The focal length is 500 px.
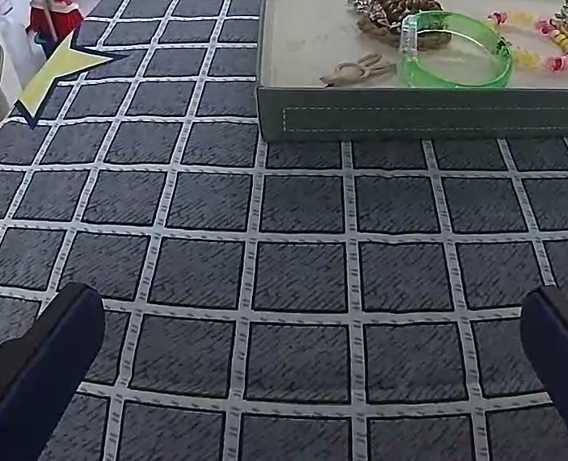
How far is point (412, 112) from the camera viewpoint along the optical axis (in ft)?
0.766

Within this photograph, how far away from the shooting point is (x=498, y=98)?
223 mm

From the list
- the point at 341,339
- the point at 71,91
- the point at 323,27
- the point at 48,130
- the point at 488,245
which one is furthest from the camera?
the point at 323,27

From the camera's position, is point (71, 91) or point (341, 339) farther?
point (71, 91)

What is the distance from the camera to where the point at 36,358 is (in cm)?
8.3

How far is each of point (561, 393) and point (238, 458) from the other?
0.111 metres

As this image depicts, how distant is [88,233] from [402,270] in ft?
0.462

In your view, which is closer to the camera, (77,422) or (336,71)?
(77,422)

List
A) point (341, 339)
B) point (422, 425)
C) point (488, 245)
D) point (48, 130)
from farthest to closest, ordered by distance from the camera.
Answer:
1. point (48, 130)
2. point (488, 245)
3. point (341, 339)
4. point (422, 425)

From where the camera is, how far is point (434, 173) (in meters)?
0.235

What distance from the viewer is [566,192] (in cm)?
22.2

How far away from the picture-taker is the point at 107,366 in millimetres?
180

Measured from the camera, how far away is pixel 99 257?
211 millimetres

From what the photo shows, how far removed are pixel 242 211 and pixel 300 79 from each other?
0.100 m

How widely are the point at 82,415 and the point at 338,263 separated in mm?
119

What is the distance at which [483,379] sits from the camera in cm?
17.0

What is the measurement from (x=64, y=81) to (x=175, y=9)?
0.108 metres

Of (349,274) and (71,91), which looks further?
(71,91)

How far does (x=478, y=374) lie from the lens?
172 millimetres

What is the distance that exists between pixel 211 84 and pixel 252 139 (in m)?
0.057

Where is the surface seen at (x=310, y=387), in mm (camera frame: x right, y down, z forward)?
(9, 57, 174)

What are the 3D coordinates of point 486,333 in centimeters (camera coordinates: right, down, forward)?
(7.8, 4.3, 18.1)

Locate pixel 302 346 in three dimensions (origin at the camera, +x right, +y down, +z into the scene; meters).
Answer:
(0.007, 0.044, 0.184)
